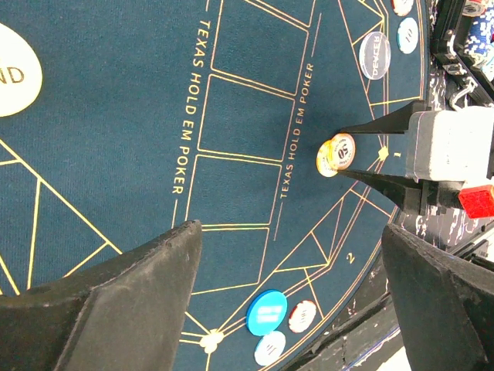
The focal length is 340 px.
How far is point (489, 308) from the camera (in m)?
0.067
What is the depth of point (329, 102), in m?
0.344
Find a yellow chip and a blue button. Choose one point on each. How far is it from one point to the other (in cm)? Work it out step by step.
Yellow chip: pixel (324, 169), depth ≈ 36.1 cm
Blue button: pixel (268, 309), depth ≈ 35.1 cm
Difference across the image ≈ 15.9 cm
Depth difference = 36.1 - 35.1 = 1.0 cm
Distance = sqrt(difference across the image^2 + depth difference^2) = sqrt(15.9^2 + 1.0^2) = 15.9 cm
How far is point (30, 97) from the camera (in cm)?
18.7
